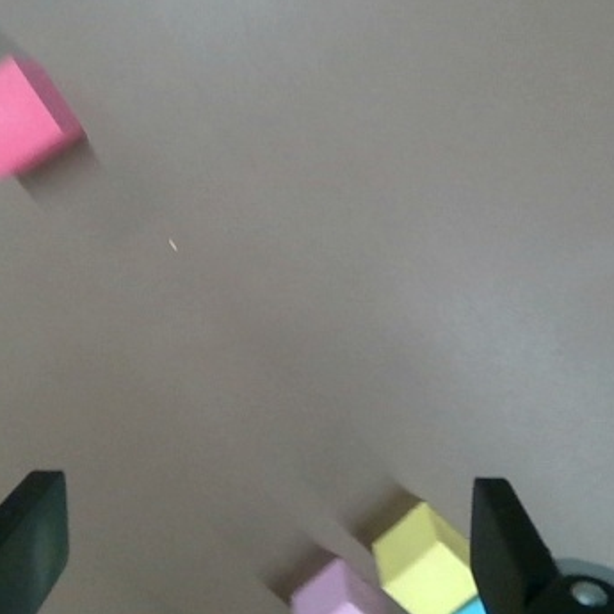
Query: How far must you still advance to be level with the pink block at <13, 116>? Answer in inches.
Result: 12.5 inches
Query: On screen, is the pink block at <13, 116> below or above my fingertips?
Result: above
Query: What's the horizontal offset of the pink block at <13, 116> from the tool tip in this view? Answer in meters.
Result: left: 0.195 meters
